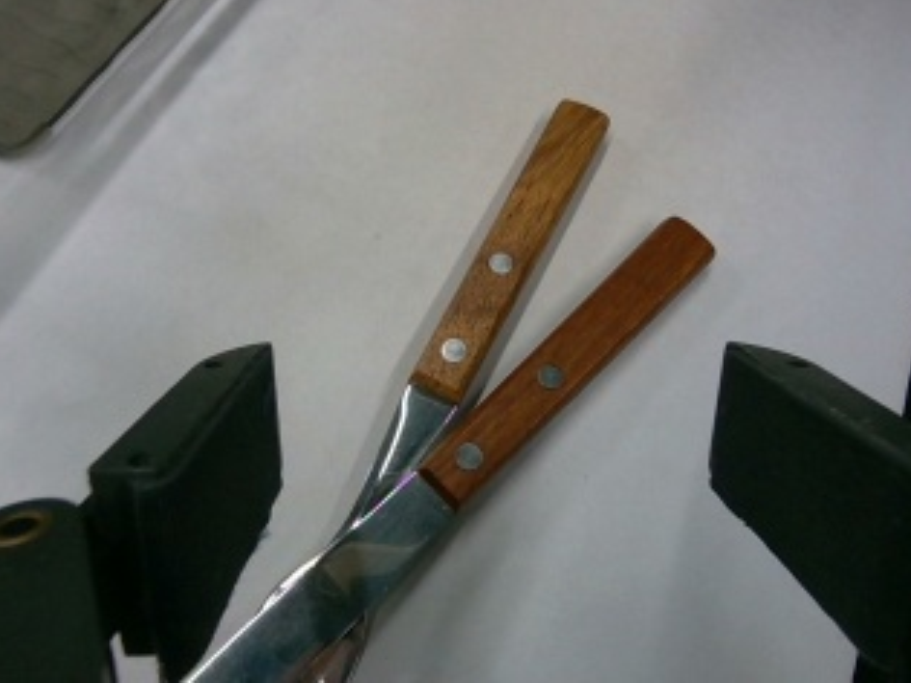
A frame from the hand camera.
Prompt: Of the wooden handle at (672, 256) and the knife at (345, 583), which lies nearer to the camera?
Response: the knife

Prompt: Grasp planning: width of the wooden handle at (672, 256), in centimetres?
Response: 1.3 centimetres

